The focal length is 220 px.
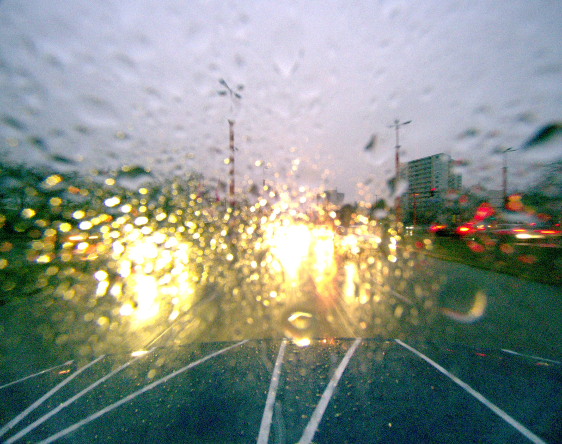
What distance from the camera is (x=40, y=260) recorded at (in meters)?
11.7

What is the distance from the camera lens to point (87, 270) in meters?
8.63

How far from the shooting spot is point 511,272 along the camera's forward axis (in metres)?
5.99

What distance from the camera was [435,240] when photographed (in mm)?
18201

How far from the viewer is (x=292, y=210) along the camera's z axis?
208 ft

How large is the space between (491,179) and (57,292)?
43766mm

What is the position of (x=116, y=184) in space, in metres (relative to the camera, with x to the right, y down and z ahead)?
(-33.74, -7.63, 46.18)

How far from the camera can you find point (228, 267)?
9227 mm

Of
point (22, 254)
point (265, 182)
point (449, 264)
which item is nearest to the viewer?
point (449, 264)

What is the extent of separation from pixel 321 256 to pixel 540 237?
17941mm

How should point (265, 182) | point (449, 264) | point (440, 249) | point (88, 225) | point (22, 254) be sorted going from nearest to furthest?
point (449, 264) → point (440, 249) → point (22, 254) → point (265, 182) → point (88, 225)

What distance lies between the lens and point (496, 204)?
3016cm

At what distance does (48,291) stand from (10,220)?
80.2 metres

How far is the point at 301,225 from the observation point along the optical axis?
5046cm

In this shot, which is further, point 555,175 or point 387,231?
point 555,175

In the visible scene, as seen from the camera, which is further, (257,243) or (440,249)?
(257,243)

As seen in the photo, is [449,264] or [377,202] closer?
[449,264]

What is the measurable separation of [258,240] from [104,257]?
13.9 m

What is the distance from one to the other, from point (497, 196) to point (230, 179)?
36655mm

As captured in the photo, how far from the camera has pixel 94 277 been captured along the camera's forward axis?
7800mm

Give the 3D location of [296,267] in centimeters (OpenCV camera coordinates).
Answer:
(64, 182, 873)

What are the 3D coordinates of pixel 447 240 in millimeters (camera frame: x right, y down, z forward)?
(13668, 1535, 17535)

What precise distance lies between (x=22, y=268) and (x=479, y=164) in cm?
4622
